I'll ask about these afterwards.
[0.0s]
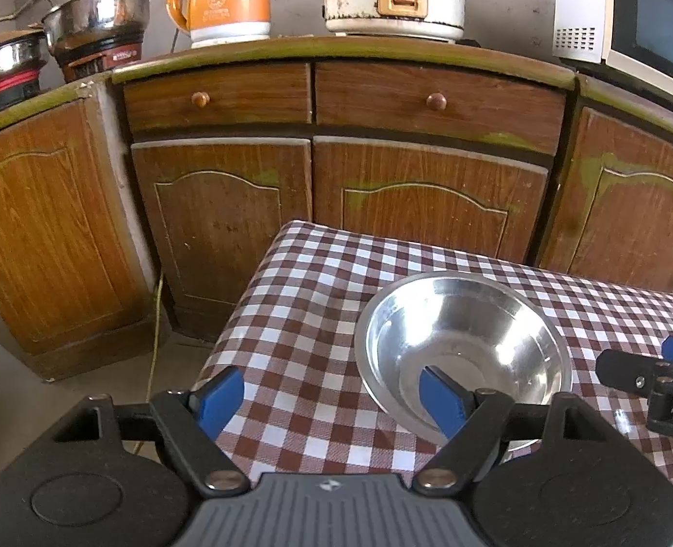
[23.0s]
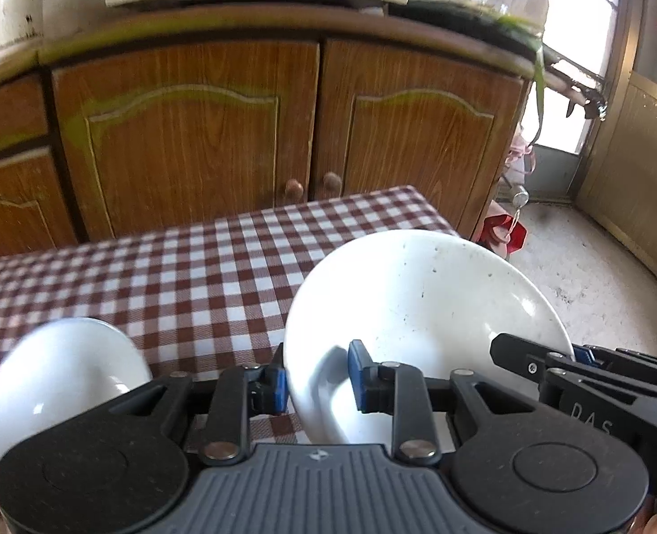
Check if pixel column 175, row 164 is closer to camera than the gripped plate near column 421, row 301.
No
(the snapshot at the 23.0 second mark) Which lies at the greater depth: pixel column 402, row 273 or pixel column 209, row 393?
Pixel column 402, row 273
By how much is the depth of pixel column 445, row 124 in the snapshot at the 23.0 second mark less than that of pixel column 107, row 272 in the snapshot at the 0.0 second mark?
0.206 meters
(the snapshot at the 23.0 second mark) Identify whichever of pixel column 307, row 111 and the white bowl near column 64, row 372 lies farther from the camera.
Pixel column 307, row 111
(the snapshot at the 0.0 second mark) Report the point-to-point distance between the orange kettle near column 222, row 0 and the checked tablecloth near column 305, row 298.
0.577 meters
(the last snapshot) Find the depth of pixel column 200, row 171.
0.433 meters
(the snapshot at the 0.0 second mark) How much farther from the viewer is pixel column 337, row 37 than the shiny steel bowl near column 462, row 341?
0.128 meters
